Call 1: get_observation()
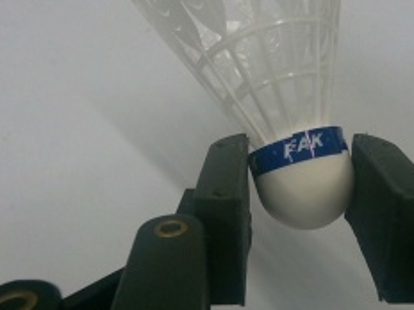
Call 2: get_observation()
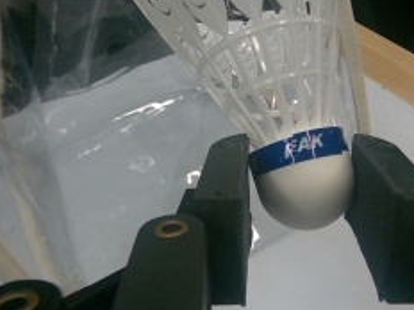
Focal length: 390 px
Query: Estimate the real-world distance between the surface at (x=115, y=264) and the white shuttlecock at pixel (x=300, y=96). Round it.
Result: Taking depth into account, the surface at (x=115, y=264) and the white shuttlecock at pixel (x=300, y=96) are 0.24m apart.
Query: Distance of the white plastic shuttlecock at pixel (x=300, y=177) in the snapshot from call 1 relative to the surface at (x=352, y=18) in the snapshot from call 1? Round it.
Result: The distance of the surface at (x=352, y=18) in the snapshot from call 1 from the white plastic shuttlecock at pixel (x=300, y=177) in the snapshot from call 1 is about 0.14m.
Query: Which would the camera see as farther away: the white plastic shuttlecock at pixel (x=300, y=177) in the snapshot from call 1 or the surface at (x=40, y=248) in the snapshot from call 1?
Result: Comparing the white plastic shuttlecock at pixel (x=300, y=177) in the snapshot from call 1 with the surface at (x=40, y=248) in the snapshot from call 1, the object at greater depth is the surface at (x=40, y=248) in the snapshot from call 1.
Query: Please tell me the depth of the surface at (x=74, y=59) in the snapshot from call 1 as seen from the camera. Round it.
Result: Along the camera's viewing axis, the surface at (x=74, y=59) in the snapshot from call 1 is 0.20m out.
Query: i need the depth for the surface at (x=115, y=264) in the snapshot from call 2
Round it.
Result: Relative to the camera, the surface at (x=115, y=264) in the snapshot from call 2 sits at a depth of 0.30m.
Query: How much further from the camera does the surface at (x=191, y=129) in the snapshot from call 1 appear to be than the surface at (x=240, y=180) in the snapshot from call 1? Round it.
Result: Along the viewing axis, the surface at (x=191, y=129) in the snapshot from call 1 lies beyond the surface at (x=240, y=180) in the snapshot from call 1 by 0.09m.
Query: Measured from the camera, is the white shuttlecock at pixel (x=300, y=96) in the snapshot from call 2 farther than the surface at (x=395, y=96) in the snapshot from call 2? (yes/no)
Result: no
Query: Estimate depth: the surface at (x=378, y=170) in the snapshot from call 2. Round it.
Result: Seen from the camera, the surface at (x=378, y=170) in the snapshot from call 2 lies at a depth of 0.08m.
